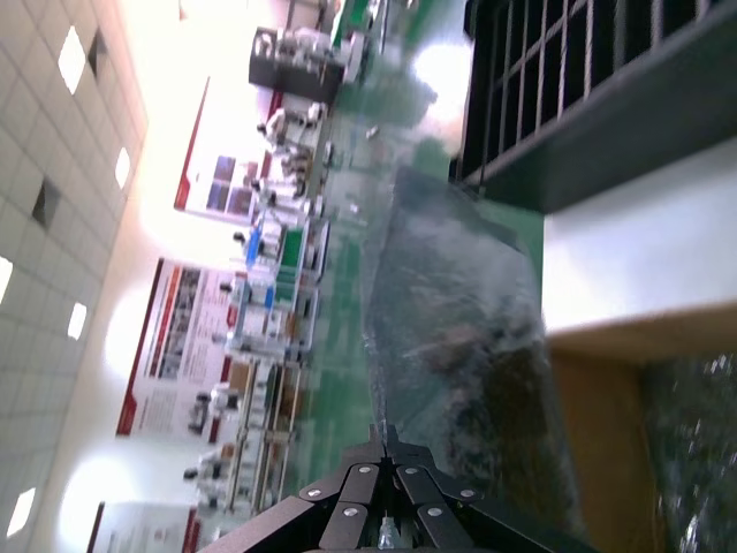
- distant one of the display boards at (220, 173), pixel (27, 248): The display boards at (220, 173)
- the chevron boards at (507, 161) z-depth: Not in frame
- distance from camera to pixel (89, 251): 21 ft
